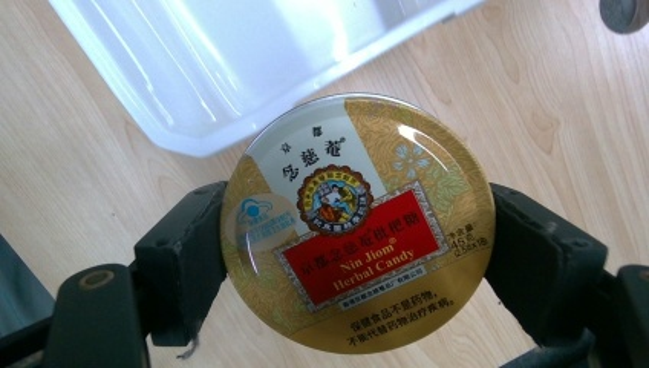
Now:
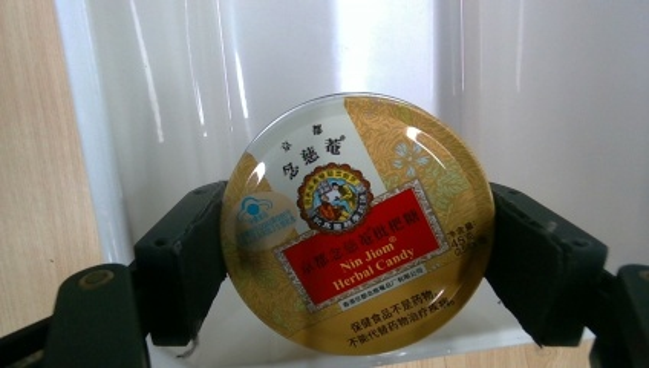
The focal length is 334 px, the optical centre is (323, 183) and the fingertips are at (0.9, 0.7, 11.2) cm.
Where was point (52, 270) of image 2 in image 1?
[116, 222]
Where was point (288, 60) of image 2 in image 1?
out of view
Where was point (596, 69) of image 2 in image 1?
out of view
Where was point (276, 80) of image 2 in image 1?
out of view
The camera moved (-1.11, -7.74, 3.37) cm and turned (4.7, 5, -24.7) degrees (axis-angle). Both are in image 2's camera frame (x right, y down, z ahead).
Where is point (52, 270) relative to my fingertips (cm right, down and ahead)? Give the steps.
Match in image 1: (116, 222)
Lens distortion: small
Corrected for the turn = (116, 222) rotated by (-4.7, -5, 24.7) degrees = (70, 150)
Shift in y = 150 - 270 = -120 px
Pixels from centre = 150 - 183 = -33 px
Depth = (focal length · move down - pixels from centre · move ahead) / shift = (334 · (-7.74) - (-33) · 3.37) / (-120) = (-2585.16 - (-111.21)) / (-120) = -2473.95 / (-120) = 20.6 cm
Right of the camera ≈ -16.9 cm
Down from the camera ≈ 5.5 cm
Offset = (right, down, depth) - fingertips = (-16.9, 5.5, 20.6) - (0.9, 0.7, 11.2) = (-17.8, 4.8, 9.4) cm
Would the fingertips close on that exact spot? no
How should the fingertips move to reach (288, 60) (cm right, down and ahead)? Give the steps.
Match in image 1: out of view, so can't triangulate
Estimated depth ≈ 20.2 cm
Right of the camera = (x - centre x) · depth / focal length = (288 - 323) · 20.2 / 334 = -2.1 cm
Down from the camera = (y - centre y) · depth / focal length = (60 - 183) · 20.2 / 334 = -7.4 cm
Offset = (right, down, depth) - fingertips = (-2.1, -7.4, 20.2) - (0.9, 0.7, 11.2) = (-3.0, -8.1, 9.0) cm
Would the fingertips close on that exact spot? no
